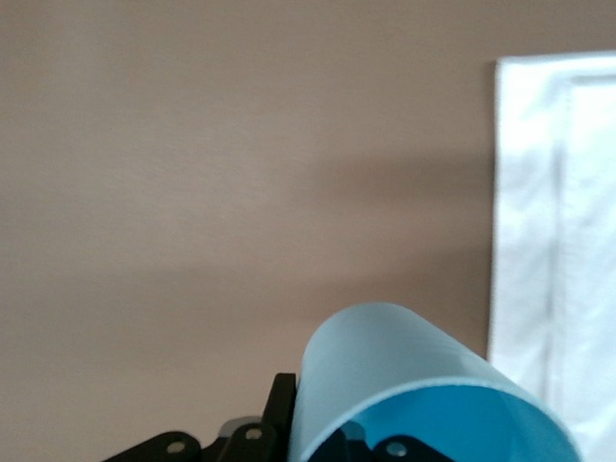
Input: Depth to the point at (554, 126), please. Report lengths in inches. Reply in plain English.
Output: The depth of the point at (554, 126) is 11.5 in.
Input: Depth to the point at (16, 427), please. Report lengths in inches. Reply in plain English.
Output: The depth of the point at (16, 427) is 13.8 in.
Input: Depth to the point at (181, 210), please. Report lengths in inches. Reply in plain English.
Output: The depth of the point at (181, 210) is 12.7 in.
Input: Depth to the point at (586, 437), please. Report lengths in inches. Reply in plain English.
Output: The depth of the point at (586, 437) is 12.5 in.
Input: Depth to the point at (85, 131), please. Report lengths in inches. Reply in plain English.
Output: The depth of the point at (85, 131) is 12.6 in.
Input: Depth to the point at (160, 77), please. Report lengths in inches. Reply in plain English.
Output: The depth of the point at (160, 77) is 12.3 in.
